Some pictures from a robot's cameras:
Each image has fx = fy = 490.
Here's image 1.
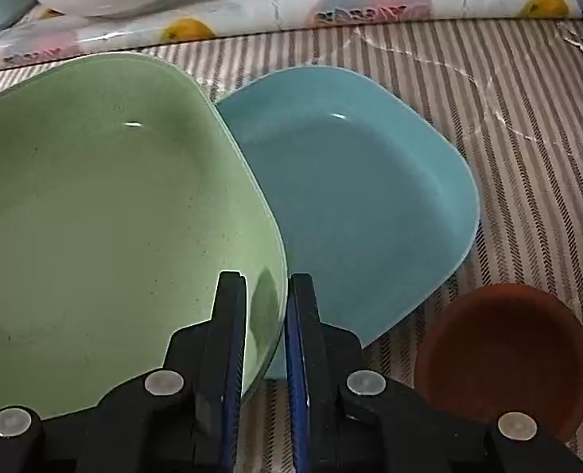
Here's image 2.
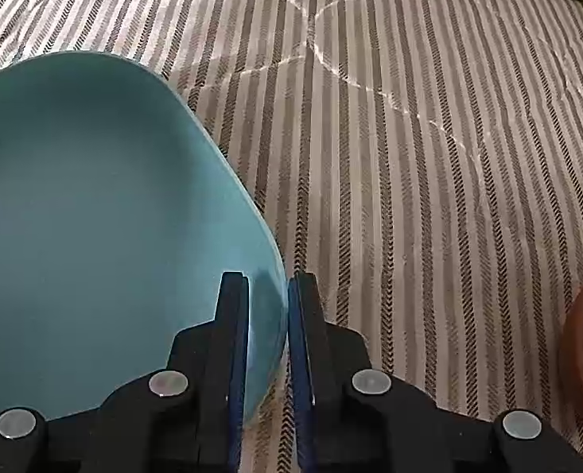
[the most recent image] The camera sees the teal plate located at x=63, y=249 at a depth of fifteen centimetres.
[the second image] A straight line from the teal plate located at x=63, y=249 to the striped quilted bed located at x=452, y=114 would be seventeen centimetres long.
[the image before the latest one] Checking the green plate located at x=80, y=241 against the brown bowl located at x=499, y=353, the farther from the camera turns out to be the brown bowl.
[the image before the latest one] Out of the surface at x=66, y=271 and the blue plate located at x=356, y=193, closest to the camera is the surface at x=66, y=271.
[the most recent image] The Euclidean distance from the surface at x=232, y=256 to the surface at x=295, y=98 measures nine centimetres.
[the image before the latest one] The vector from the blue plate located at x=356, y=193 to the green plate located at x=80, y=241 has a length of thirteen centimetres.
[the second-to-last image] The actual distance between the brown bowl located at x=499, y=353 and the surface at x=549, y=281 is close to five centimetres.
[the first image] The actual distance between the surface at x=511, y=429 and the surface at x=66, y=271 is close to fifteen centimetres.
